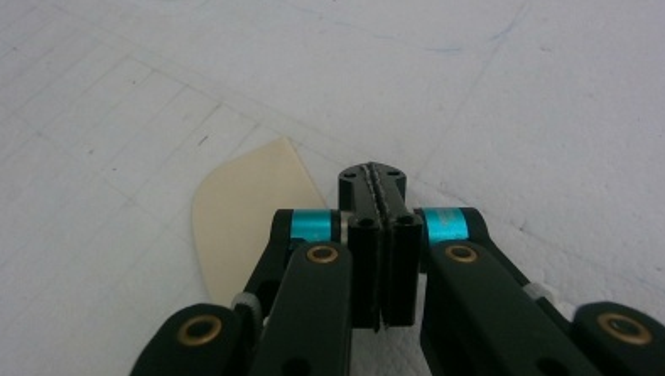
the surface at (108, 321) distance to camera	10 cm
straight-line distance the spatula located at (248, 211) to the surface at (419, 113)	6 cm
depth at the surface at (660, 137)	11 cm
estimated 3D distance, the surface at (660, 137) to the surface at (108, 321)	17 cm
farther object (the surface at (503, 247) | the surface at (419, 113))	The surface at (419, 113)
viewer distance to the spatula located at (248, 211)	11 cm
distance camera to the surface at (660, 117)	11 cm
